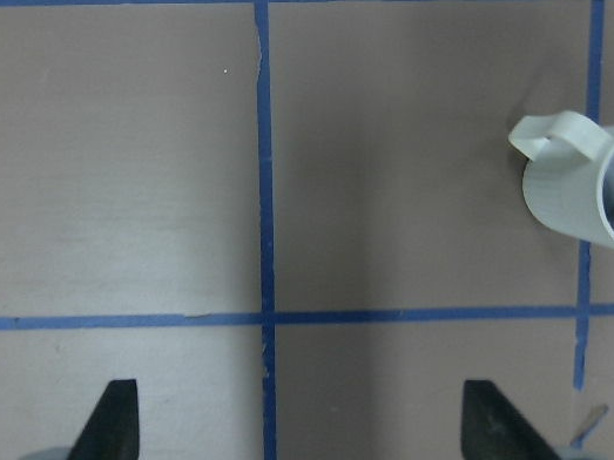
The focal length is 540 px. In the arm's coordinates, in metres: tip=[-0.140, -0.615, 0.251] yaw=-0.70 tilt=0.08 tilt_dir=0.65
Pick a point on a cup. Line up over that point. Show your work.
Cup: pixel (575, 170)
Spot straight below the gripper: (268, 264)
Gap right in the picture ~ 0.187 m
Gap up in the picture ~ 0.065 m
Picture right, in the arm's axes = (cos(yaw), sin(yaw)) = (cos(-0.70), sin(-0.70)) = (0.765, -0.644)
Picture up, in the arm's axes = (-sin(yaw), cos(yaw)) = (0.644, 0.765)
Move = gap right * picture right + gap up * picture up = 0.187 * (0.765, -0.644) + 0.065 * (0.644, 0.765) = (0.185, -0.071) m
Target = tip + move = (-0.140, -0.615) + (0.185, -0.071) = (0.045, -0.686) m
Distance to move = sqrt(0.185**2 + (-0.071)**2) = 0.198 m
Lined up already (within 0.02 m)? 0.198 >= 0.02, so no
